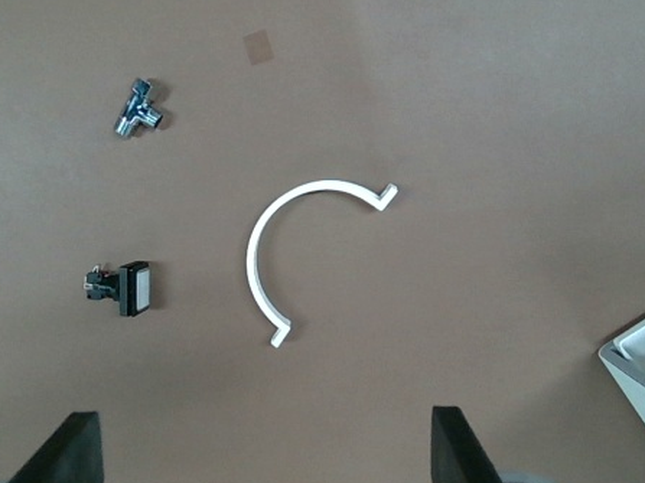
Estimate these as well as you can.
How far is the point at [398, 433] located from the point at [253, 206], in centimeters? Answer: 28.2 cm
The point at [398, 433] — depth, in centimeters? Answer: Its depth is about 60.0 cm.
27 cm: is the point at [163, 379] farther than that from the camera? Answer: Yes
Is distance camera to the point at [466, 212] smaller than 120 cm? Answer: Yes
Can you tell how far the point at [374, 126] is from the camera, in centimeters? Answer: 55.2 cm.
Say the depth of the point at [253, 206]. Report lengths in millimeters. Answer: Maybe 563 mm.
